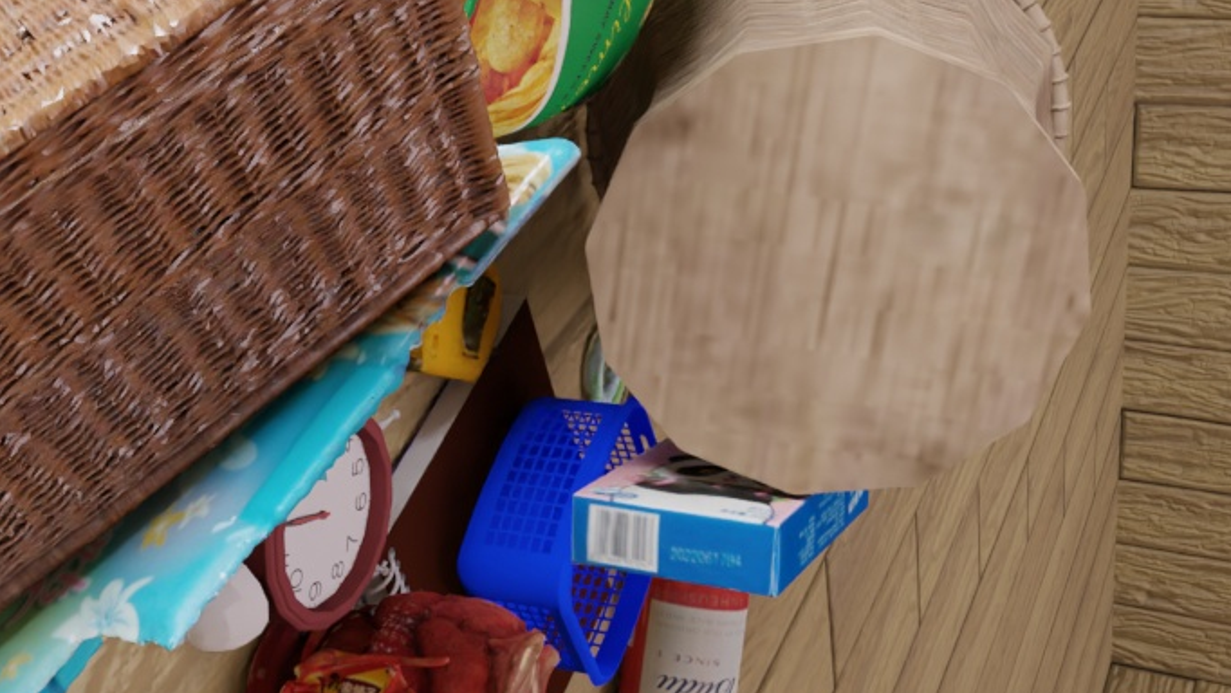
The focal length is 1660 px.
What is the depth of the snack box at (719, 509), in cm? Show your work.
Edge pixels: (575, 494), (832, 543)
True size ≈ 11.3 cm
Size in pixels = √((832 − 575)² + (543 − 494)²) = 262 px
Depth = focal length × true size / size in pixels = 1660 × 11.3 / 262 = 71.6 cm
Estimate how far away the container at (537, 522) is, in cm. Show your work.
Edge pixels: (562, 398), (564, 670)
True size ≈ 12.3 cm
Size in pixels = √((564 − 562)² + (670 − 398)²) = 272 px
Depth = focal length × true size / size in pixels = 1660 × 12.3 / 272 = 75.1 cm
